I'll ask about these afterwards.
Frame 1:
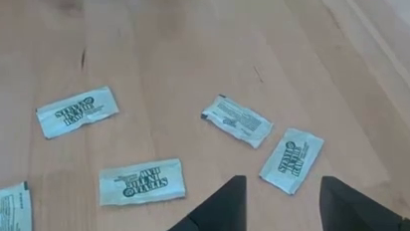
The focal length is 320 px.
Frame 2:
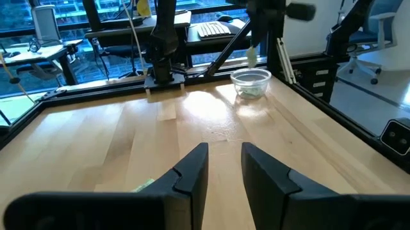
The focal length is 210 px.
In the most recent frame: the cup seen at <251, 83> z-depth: 48.9 cm.
